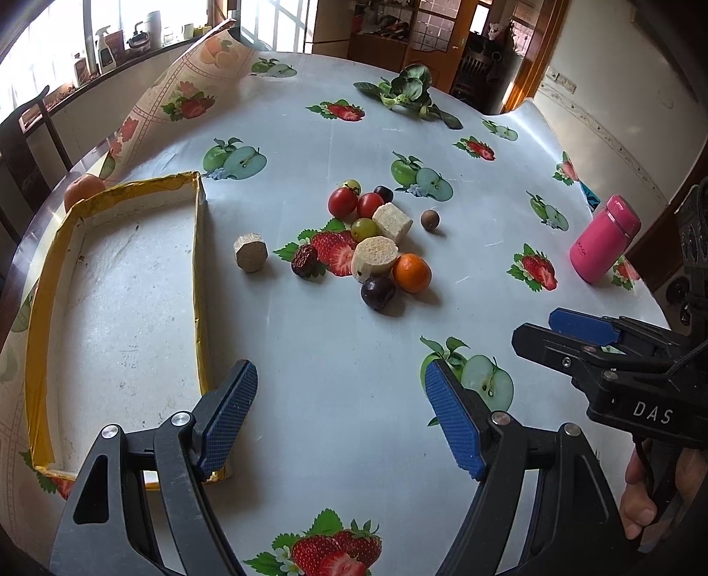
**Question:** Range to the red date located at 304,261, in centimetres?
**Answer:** 23.1 cm.

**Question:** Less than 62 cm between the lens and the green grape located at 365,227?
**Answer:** Yes.

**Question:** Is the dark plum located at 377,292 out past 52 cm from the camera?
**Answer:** No.

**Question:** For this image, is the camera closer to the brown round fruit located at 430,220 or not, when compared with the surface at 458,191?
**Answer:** Yes.

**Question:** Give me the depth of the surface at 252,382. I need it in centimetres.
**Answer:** 11.1 cm.

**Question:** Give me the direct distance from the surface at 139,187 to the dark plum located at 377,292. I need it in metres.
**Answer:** 0.288 m.

